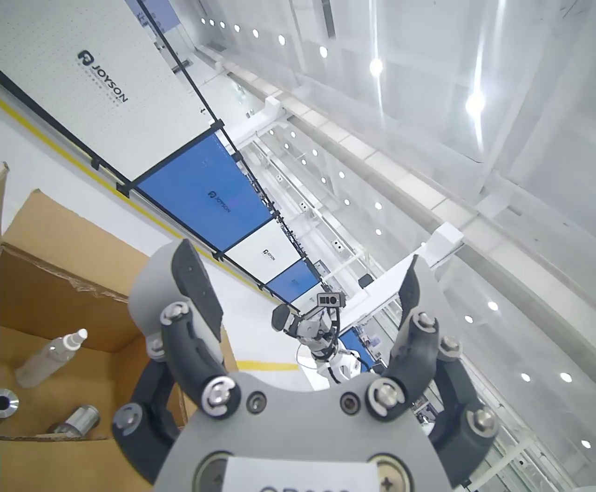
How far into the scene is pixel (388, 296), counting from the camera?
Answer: 6.85 m.
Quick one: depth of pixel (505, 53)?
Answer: 3.84 m.
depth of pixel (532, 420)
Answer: 5.93 m.
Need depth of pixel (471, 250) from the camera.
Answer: 6.39 m.
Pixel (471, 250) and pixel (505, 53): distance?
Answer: 4.78 m.
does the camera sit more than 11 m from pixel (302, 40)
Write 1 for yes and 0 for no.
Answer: 0
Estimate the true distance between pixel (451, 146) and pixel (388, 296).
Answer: 4.70 m.
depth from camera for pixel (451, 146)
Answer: 6.14 m.
